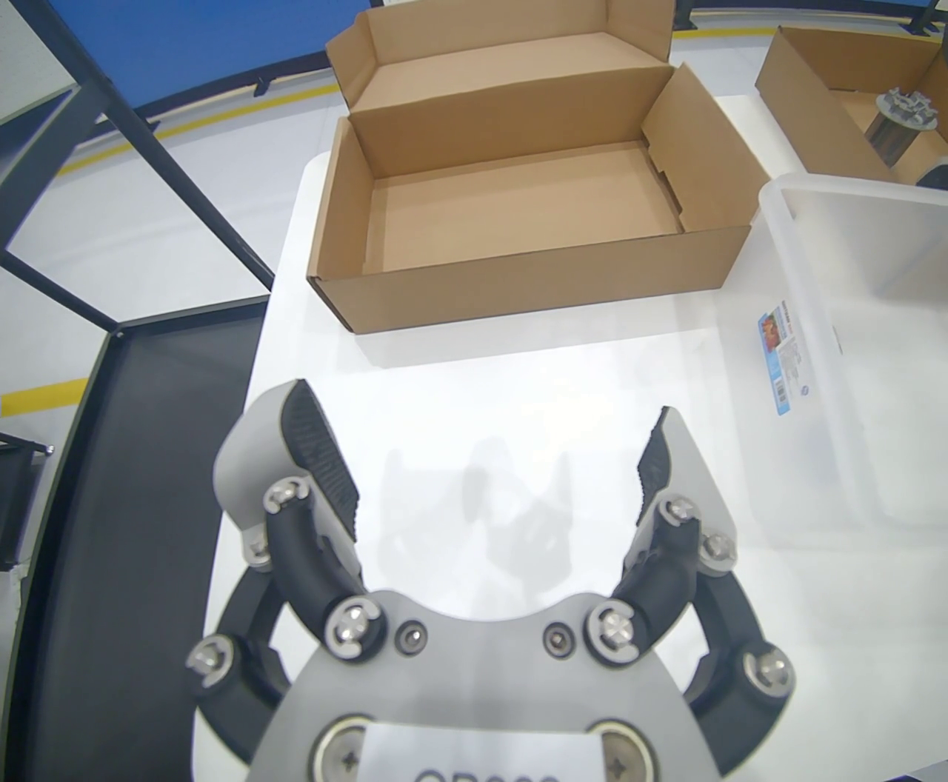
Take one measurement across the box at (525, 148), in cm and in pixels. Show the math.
Physical size ≈ 31.1 cm
Edge pixels: (328, 174), (729, 123)
Apparent size = √((729 − 328)² + (174 − 123)²) = 404 px
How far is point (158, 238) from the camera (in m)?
1.089
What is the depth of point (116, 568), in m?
0.400
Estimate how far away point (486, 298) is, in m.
0.258
